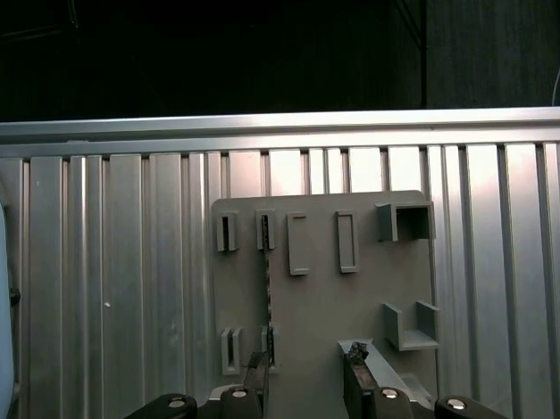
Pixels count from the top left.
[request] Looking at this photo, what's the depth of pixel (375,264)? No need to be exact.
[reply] 339 millimeters
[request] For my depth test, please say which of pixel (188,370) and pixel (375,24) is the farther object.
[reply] pixel (375,24)
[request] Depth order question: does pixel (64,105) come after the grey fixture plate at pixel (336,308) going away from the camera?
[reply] yes
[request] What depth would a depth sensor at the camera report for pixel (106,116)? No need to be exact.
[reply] 1163 millimeters
